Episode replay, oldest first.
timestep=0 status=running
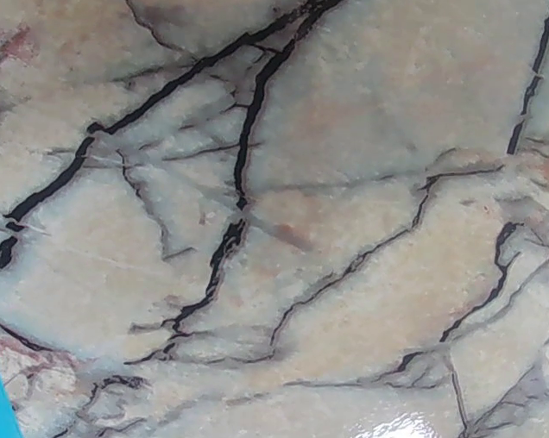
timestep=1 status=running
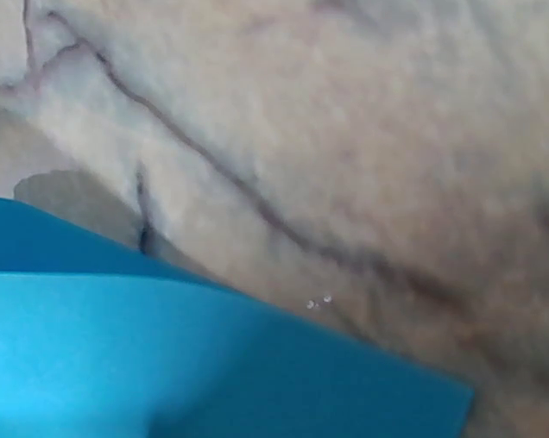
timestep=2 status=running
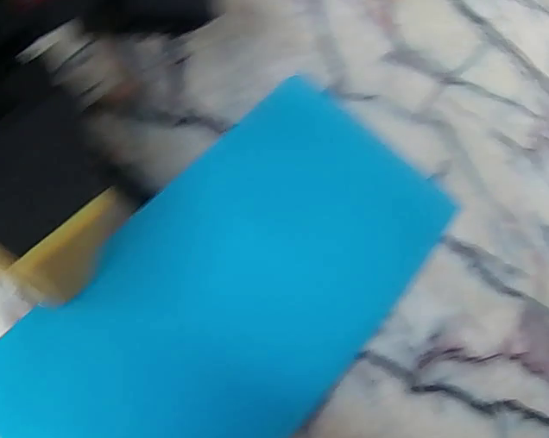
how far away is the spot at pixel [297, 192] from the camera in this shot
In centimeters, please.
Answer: around 24.6 cm
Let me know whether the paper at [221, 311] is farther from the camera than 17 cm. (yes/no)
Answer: yes
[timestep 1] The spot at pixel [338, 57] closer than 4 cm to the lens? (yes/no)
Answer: no
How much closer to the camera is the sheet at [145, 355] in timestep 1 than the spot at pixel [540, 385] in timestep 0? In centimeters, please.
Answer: 10.5 cm
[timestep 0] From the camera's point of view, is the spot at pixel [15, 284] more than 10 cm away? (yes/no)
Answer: yes
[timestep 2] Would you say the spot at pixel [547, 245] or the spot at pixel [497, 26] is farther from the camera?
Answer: the spot at pixel [497, 26]
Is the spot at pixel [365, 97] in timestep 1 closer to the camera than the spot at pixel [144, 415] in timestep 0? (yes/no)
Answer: yes
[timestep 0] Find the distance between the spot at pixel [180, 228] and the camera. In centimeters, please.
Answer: around 16.9 cm
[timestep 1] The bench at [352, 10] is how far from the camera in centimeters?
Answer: around 5.2 cm
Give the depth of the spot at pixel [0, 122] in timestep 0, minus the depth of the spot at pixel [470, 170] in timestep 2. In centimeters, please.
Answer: -10.1 cm
